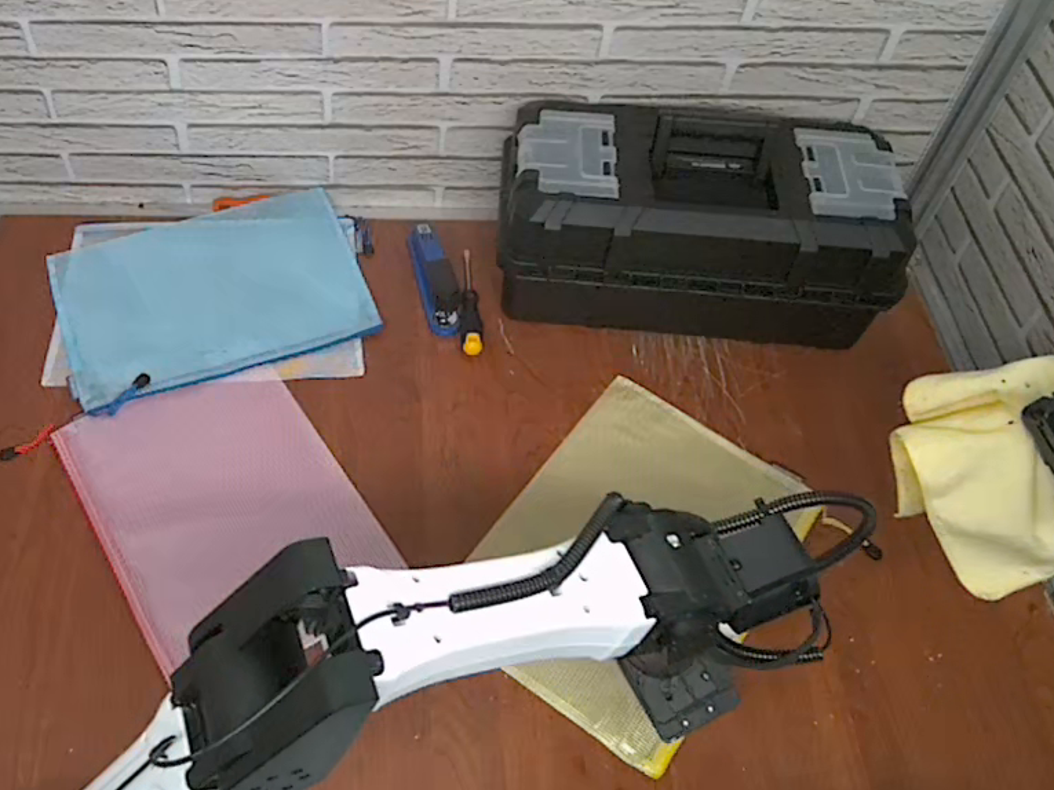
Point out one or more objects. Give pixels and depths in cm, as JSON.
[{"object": "black plastic toolbox", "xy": [725, 225], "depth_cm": 99.8}]
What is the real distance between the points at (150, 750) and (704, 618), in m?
0.33
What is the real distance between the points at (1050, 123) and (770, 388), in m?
0.39
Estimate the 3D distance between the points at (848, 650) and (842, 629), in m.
0.02
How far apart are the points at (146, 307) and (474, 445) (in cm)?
40.4
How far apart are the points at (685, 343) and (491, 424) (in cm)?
24.7
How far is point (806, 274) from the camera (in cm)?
100.0
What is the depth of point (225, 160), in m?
1.21
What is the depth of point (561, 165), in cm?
103.5
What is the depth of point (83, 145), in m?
1.19
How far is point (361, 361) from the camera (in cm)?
108.8
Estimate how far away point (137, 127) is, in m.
1.17
